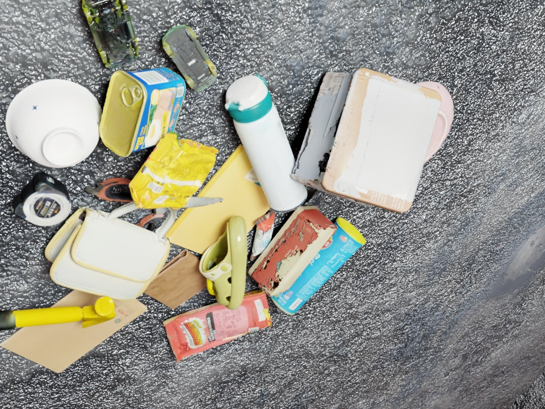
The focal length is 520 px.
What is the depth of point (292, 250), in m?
0.912
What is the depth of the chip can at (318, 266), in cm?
103.3
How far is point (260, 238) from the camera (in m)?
0.926
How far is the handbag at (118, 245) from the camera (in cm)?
77.4
